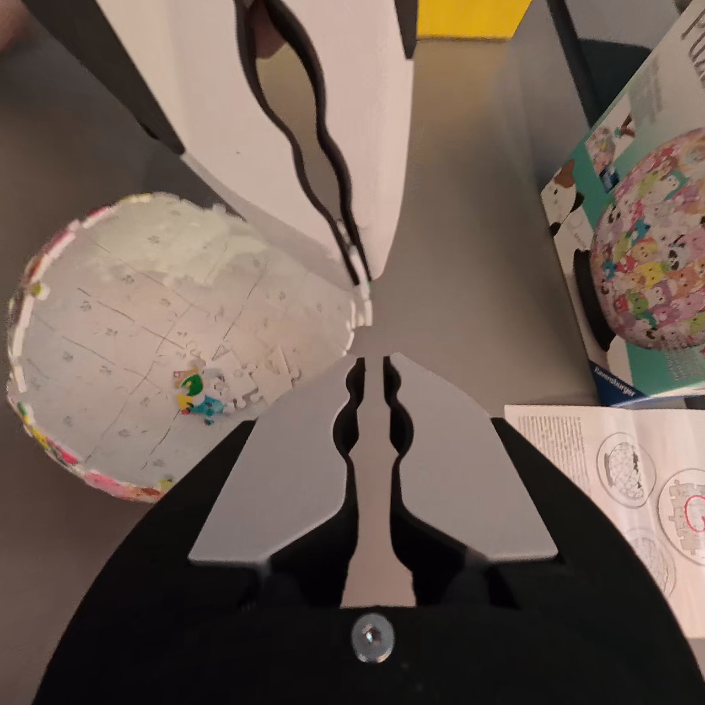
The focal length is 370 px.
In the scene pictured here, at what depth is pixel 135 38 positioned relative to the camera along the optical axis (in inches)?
3.51

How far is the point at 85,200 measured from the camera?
26.9 centimetres

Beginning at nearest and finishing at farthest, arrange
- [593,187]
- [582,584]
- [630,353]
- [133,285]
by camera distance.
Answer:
[582,584], [133,285], [630,353], [593,187]

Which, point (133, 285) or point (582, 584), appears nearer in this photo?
point (582, 584)

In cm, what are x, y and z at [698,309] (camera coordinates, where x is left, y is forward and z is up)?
(-19.3, 19.2, 2.3)

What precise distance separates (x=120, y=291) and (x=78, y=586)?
0.509 feet

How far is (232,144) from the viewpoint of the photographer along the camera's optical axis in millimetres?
98

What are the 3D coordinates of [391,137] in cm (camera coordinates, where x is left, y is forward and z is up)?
(-1.1, 10.2, 5.6)

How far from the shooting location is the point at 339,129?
100 mm

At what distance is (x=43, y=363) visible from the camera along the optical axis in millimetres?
137

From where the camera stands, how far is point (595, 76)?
383 mm

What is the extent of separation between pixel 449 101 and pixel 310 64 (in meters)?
0.303

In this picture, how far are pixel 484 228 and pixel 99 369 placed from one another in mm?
277

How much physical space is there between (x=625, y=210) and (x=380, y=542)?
265 millimetres

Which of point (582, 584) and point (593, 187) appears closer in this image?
point (582, 584)

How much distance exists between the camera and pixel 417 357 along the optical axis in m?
0.257

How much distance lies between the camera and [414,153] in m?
0.320

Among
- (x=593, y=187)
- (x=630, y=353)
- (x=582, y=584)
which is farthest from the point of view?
(x=593, y=187)

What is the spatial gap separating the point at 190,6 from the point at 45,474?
0.746 feet

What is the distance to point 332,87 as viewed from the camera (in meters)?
0.096

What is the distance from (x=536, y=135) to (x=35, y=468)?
0.452 meters

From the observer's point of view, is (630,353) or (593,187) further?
(593,187)

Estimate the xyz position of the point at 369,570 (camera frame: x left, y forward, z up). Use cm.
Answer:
(-1.2, 20.7, -13.0)
